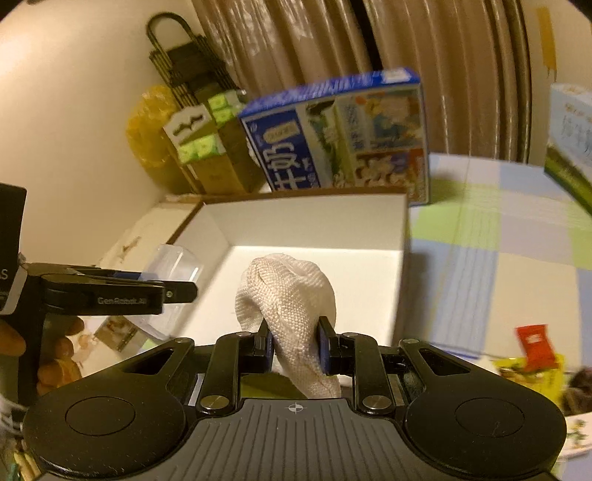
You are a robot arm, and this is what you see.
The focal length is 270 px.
> Estimate how far from the lens point (187, 37) is.
A: 1.42 m B: 0.39 m C: 0.92 m D: 0.60 m
A
> Say how far point (501, 176) is from point (181, 81).
A: 1.79 m B: 3.78 m
A
> Could you estimate how far point (85, 181) is from the camera?
A: 1.20 m B: 6.04 m C: 3.52 m D: 2.06 m
A
> Which of these two is further from the camera: point (498, 384), point (124, 174)?
A: point (498, 384) B: point (124, 174)
B
> the depth at point (215, 111)?
A: 1.34 m B: 4.81 m C: 2.54 m D: 9.11 m
A
> Estimate how far from the lens point (501, 176) is.
A: 0.43 m B: 0.80 m C: 1.46 m
A
